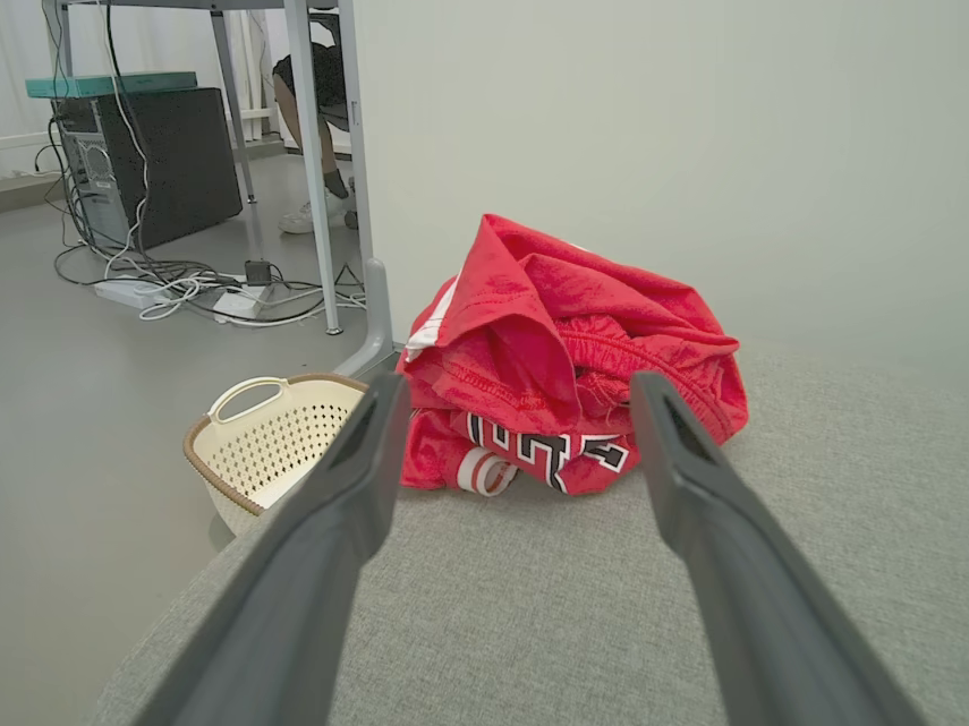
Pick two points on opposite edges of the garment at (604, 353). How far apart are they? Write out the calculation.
Actual span: about 17.7 cm
Edge pixels: (400, 356), (735, 352)
Apparent span = sqrt((735 - 400)^2 + (356 - 352)^2) = 335 px
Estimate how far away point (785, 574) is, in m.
0.06
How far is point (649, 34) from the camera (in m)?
0.72
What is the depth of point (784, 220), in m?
0.75
